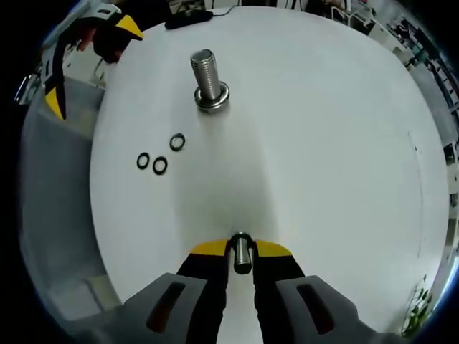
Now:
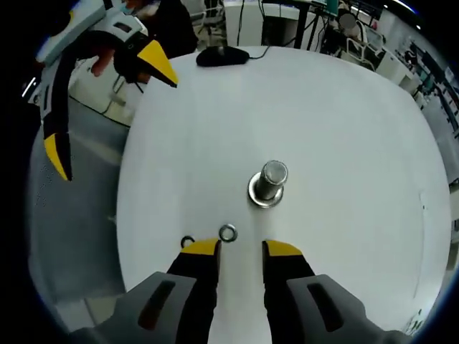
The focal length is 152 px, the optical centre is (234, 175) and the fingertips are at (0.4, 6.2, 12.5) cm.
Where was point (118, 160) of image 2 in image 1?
[91, 128]
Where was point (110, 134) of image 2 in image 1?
[87, 99]
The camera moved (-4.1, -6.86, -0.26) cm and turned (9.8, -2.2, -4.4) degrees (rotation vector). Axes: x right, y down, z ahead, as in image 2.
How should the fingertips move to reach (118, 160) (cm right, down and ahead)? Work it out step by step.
Match in image 1: (91, 128)
Lens distortion: too large to triangulate
Estimated depth ≈ 19.7 cm
Right of the camera ≈ -19.1 cm
Down from the camera ≈ -2.5 cm
From the fingertips = (right, down, depth) - fingertips = (-19.1, -2.5, 19.7) - (0.4, 6.2, 12.5) = (-19.5, -8.7, 7.2) cm
Between the fingers? no
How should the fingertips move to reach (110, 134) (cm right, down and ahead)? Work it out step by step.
Match in image 1: (87, 99)
Lens distortion: too large to triangulate
Estimated depth ≈ 18.5 cm
Right of the camera ≈ -20.9 cm
Down from the camera ≈ -6.9 cm
From the fingertips = (right, down, depth) - fingertips = (-20.9, -6.9, 18.5) - (0.4, 6.2, 12.5) = (-21.3, -13.1, 6.0) cm
Between the fingers? no
